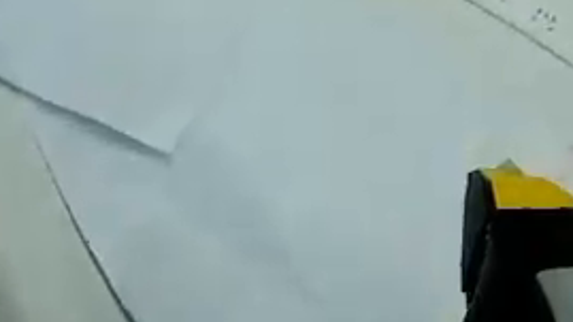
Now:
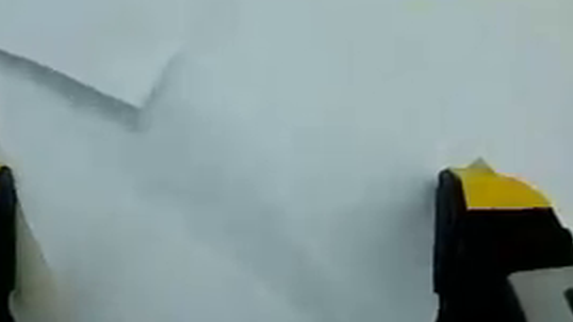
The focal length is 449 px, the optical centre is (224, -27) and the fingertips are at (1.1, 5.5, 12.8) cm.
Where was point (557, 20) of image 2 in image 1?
[501, 82]
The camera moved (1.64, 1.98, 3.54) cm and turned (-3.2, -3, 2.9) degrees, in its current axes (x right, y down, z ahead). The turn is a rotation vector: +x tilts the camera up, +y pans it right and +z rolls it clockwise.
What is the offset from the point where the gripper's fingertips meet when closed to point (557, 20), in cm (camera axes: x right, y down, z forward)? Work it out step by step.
Same point in image 1: (501, 82)
Lens distortion: too large to triangulate
Estimated depth ≈ 16.5 cm
Right of the camera ≈ 15.4 cm
Down from the camera ≈ 2.2 cm
Offset = (right, down, depth) - fingertips = (15.4, 2.2, 16.5) - (1.1, 5.5, 12.8) = (14.3, -3.3, 3.7) cm
Between the fingers? no
